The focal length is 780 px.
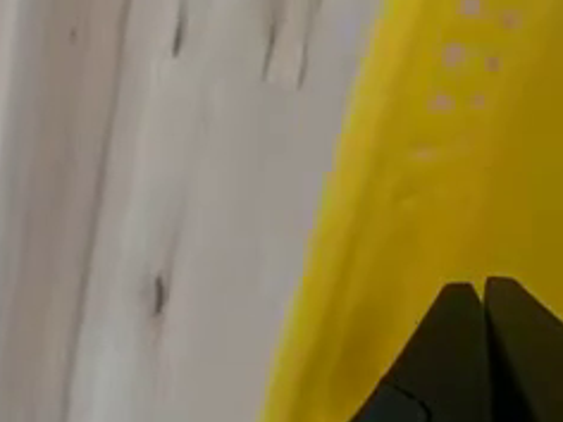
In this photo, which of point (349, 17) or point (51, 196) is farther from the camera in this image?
point (51, 196)

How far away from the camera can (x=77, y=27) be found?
227 millimetres

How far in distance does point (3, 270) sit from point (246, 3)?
4.51 inches

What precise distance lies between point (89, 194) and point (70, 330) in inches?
1.73

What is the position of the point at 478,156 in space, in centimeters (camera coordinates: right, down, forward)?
(5.0, -1.4, 19.2)

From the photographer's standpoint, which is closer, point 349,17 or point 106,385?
point 349,17

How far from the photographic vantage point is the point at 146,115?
0.225 m

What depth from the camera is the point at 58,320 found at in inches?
9.81

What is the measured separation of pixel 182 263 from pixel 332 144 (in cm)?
5.8

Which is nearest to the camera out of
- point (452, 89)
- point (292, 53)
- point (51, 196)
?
point (452, 89)

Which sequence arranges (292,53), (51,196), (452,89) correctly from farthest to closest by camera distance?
(51,196) → (292,53) → (452,89)

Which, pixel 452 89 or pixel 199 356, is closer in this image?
pixel 452 89

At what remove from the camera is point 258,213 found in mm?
220

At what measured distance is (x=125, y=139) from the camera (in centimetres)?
22.9

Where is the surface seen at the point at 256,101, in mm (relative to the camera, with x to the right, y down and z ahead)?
(-6, -30, 214)

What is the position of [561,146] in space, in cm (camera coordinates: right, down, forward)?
(7.0, -1.6, 18.5)

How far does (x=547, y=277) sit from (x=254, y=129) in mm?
89

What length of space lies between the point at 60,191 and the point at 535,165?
0.139 m

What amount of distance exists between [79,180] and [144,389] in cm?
6.7

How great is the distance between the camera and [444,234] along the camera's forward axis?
7.62 inches

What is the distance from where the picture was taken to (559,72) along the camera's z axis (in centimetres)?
18.2

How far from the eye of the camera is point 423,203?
18.3 centimetres

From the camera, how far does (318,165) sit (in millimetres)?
211
